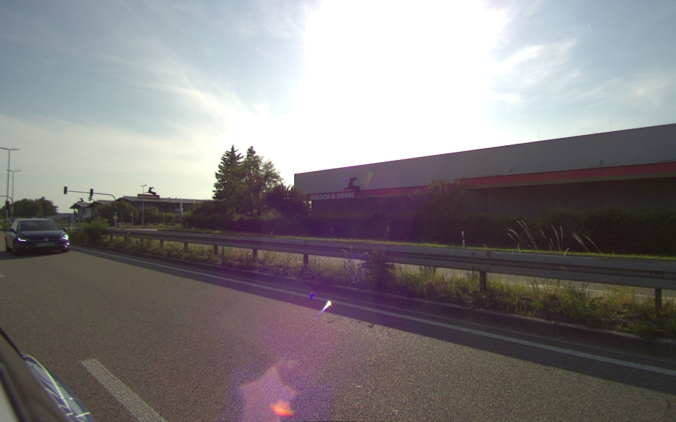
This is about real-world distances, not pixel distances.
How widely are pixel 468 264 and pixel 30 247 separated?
18.3 metres

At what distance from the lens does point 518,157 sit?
3472 centimetres

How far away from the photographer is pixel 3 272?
9883mm

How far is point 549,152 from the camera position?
1300 inches

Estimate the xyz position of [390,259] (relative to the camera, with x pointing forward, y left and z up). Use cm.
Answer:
(634, -105, -86)

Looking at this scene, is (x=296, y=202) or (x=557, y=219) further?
(x=296, y=202)

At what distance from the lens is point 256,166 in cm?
5057

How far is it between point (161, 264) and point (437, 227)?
2358 cm

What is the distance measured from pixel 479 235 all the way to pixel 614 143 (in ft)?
47.7

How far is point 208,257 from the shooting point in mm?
10440

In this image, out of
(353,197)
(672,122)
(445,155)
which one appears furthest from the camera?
(353,197)

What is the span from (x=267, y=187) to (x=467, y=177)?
2731 centimetres

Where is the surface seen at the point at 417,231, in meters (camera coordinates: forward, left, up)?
(30.96, -7.44, -1.90)

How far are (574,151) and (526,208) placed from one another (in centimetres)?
635

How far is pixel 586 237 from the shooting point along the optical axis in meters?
22.6

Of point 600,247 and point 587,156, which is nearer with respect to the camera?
point 600,247

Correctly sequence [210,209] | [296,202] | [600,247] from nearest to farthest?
[600,247], [296,202], [210,209]

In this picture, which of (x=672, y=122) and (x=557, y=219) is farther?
(x=672, y=122)

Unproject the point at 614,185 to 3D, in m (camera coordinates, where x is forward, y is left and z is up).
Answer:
(29.85, -23.95, 2.00)

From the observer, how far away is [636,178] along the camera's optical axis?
84.3 ft

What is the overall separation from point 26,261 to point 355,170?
39127 millimetres

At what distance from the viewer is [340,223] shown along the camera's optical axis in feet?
122

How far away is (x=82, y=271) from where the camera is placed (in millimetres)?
9968
